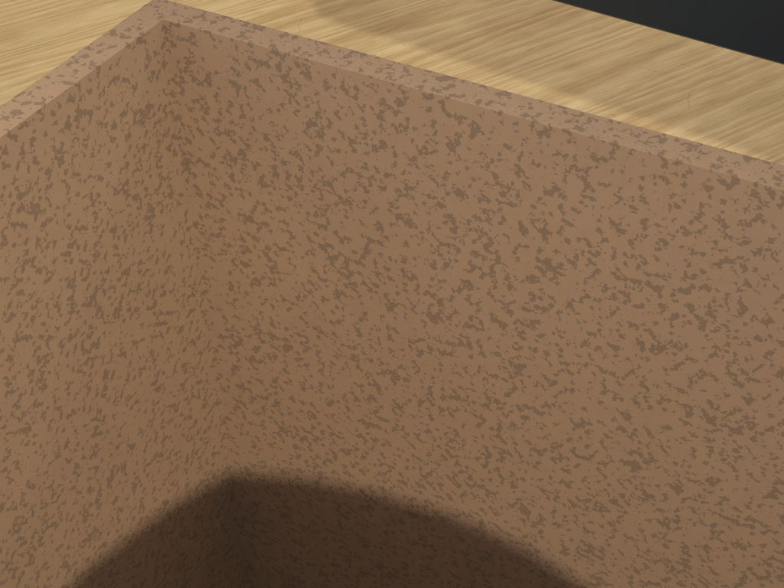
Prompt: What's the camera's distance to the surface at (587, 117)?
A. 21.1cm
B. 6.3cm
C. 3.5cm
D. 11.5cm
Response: A.

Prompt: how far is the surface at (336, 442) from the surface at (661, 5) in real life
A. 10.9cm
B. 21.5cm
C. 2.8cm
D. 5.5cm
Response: B.

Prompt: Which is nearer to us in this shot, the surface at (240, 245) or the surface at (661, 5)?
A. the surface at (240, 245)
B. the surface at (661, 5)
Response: A.

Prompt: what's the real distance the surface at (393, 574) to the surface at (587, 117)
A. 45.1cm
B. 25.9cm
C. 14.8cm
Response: C.

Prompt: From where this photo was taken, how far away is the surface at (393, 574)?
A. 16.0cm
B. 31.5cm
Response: B.

